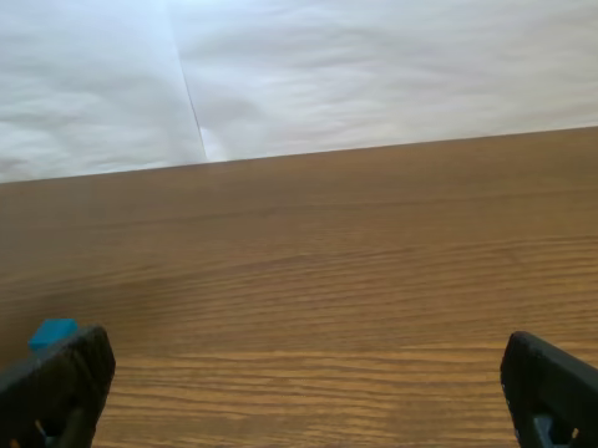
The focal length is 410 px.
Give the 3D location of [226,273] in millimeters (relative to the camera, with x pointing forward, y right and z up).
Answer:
(414, -73, -50)

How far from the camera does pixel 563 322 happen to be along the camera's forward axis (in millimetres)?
304

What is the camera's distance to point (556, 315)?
0.311m

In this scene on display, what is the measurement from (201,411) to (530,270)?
296 mm

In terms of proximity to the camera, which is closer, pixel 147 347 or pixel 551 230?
pixel 147 347

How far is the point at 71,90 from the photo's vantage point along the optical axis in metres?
0.619

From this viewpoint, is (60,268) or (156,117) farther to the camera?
(156,117)

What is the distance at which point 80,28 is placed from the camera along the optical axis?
569 millimetres

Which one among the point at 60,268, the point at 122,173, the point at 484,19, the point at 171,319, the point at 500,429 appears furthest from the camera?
the point at 122,173

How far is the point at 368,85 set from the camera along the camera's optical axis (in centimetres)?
57.3

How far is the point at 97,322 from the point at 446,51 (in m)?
0.525

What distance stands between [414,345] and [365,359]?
1.52 inches

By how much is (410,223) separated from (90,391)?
392mm

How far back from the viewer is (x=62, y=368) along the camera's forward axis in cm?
8.1

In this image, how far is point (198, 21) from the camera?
54.9 cm

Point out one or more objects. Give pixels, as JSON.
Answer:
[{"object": "small blue block", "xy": [52, 332]}]

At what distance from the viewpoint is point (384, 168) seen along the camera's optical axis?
558mm

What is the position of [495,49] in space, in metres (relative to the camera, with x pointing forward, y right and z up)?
(0.533, 0.259, 0.231)
